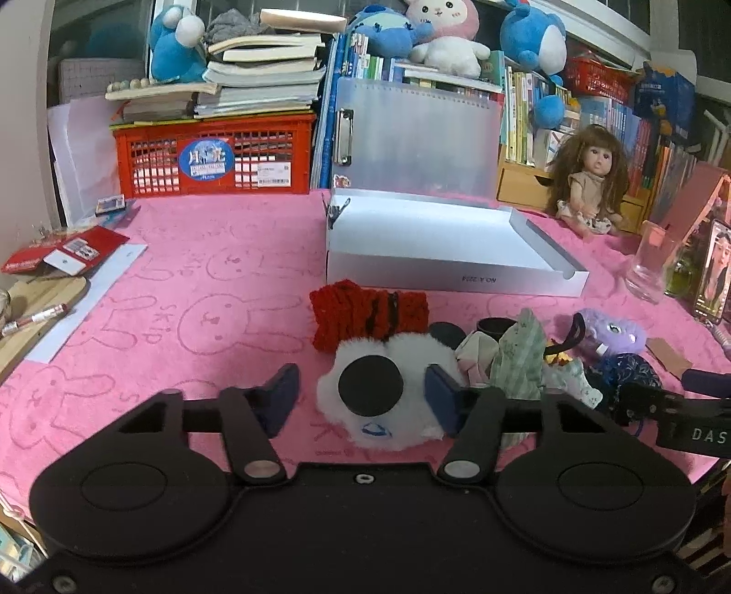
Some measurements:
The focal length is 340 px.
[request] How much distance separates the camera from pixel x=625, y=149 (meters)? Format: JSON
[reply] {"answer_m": 0.647}
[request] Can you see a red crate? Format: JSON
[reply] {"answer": true}
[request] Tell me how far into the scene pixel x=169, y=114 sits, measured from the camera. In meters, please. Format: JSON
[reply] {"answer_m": 0.475}
